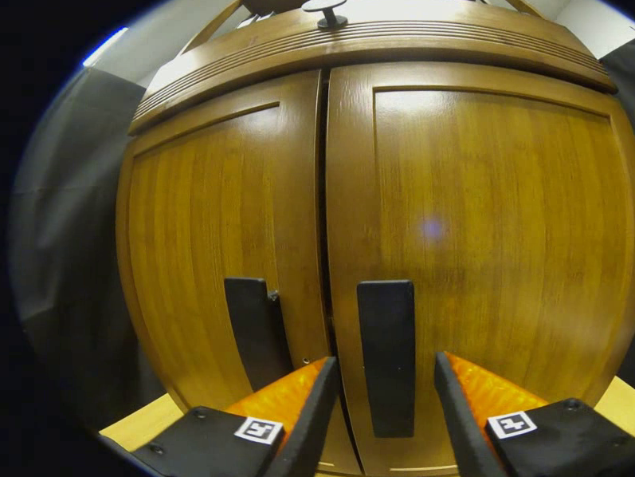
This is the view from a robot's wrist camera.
1. Please identify which of the spot at pixel <538, 266> and the spot at pixel <420, 416> is nearest the camera. Reply in plain English.
For the spot at pixel <538, 266> versus the spot at pixel <420, 416>, closer to the camera is the spot at pixel <538, 266>.
2. please estimate depth for the shoe cabinet @ <378, 195>
Reply in plain English.
In camera coordinates, the shoe cabinet @ <378, 195> has a depth of 16.4 centimeters.
3. i need the depth for the spot at pixel <314, 318>
Reply in plain English.
The spot at pixel <314, 318> appears at a camera distance of 18.2 centimeters.
4. Which of the two, the spot at pixel <474, 286> or the spot at pixel <296, 76>, is further from the camera? Reply in plain English.
Between the spot at pixel <474, 286> and the spot at pixel <296, 76>, the object deeper in the scene is the spot at pixel <296, 76>.
